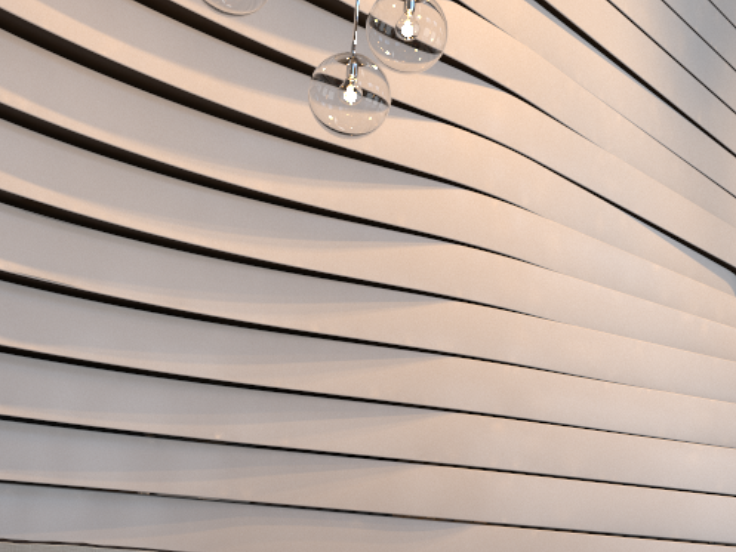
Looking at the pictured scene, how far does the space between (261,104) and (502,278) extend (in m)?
1.03

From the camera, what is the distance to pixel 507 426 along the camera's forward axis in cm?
432

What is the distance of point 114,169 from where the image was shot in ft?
12.3

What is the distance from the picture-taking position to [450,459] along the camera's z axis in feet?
13.9

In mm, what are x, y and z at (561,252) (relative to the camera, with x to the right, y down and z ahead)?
(686, -86, 4683)

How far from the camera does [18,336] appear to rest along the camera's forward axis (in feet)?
12.1

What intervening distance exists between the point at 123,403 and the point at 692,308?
250cm

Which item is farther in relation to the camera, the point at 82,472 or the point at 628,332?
the point at 628,332

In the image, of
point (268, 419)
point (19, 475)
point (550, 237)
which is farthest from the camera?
point (550, 237)

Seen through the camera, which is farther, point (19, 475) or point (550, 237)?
point (550, 237)

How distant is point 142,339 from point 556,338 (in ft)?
4.65

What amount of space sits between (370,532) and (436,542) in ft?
0.72

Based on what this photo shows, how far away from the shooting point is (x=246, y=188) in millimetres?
3959

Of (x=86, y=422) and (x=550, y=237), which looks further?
(x=550, y=237)

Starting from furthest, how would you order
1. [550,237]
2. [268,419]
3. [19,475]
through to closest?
[550,237] → [268,419] → [19,475]

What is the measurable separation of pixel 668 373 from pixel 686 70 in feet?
5.04

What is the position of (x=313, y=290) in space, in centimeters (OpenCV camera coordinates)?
(-17, 5, 414)

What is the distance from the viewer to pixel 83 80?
357 cm

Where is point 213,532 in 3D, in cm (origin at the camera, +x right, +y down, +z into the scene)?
(-50, 81, 416)

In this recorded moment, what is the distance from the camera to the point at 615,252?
4944mm

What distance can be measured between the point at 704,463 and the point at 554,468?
0.63 meters

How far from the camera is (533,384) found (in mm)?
4404

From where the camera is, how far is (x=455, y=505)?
4.23 meters
